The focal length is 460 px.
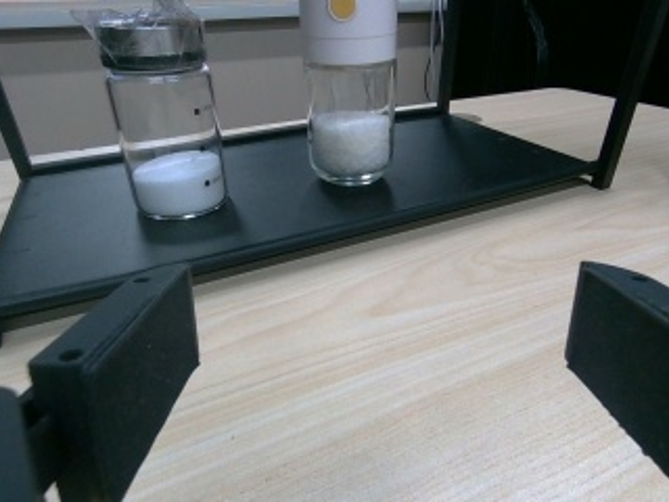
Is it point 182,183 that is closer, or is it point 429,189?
point 182,183

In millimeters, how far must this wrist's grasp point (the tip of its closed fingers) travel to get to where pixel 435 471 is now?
69

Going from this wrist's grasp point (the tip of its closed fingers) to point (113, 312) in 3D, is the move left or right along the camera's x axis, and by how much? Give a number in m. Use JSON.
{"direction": "left", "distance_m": 0.049}

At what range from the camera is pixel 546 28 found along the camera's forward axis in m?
1.355

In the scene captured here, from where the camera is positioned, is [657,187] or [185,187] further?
[657,187]

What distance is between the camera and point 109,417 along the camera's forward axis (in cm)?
6.6

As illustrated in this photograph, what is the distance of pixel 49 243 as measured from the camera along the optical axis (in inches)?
9.85

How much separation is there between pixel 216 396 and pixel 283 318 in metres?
0.049

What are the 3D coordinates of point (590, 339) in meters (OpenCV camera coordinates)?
(0.053, 0.018, 0.092)

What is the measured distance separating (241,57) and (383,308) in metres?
1.518

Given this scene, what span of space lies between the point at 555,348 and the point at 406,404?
0.071 metres

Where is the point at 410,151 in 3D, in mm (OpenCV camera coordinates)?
(63, -82, 374)

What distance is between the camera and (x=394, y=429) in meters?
0.154

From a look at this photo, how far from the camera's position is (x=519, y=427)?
15.3 centimetres

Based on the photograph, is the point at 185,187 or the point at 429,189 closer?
the point at 185,187

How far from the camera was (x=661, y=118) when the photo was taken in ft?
1.650

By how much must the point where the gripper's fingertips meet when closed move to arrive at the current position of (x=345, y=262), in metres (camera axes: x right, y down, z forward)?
(-0.006, -0.001, 0.136)

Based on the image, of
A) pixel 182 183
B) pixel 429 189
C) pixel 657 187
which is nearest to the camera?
pixel 182 183

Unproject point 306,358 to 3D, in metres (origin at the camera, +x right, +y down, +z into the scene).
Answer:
(-0.011, 0.044, 0.185)

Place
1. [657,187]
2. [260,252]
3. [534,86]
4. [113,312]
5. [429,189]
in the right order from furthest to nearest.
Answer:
[534,86] > [657,187] > [429,189] > [260,252] > [113,312]

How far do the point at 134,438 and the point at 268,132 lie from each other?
1.208ft

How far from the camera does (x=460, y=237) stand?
27.1cm

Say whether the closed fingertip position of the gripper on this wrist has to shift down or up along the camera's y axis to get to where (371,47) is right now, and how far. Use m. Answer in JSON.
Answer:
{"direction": "up", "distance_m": 0.126}

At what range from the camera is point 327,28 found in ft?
0.838

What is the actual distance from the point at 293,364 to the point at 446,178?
0.196m

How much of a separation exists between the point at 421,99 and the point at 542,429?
1.865 m

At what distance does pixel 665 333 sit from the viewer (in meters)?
0.072
